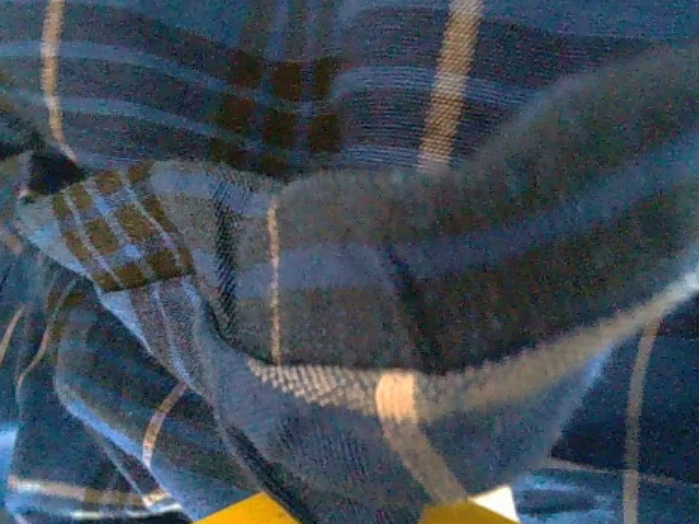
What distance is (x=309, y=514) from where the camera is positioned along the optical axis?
7.2cm

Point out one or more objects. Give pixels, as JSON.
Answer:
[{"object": "plaid shirt", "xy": [375, 506]}]

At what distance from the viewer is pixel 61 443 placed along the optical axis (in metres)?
0.199

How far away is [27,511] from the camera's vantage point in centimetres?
19.6

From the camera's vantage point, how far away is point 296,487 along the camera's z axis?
0.250 ft

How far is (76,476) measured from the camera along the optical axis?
7.67 inches

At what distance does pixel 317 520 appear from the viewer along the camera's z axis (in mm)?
72

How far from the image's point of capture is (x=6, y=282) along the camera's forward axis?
0.261m
